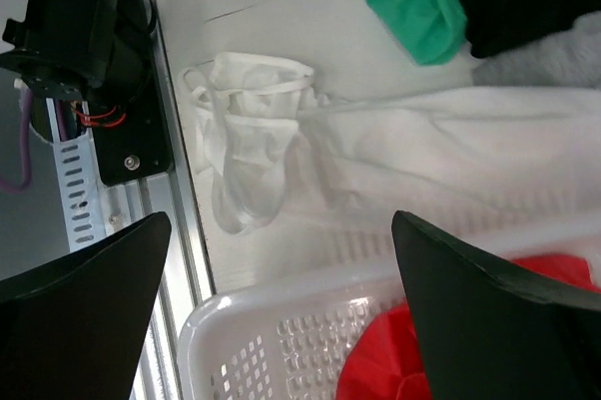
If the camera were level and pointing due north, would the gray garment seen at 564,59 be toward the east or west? east
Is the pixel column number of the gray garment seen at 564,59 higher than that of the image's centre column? yes
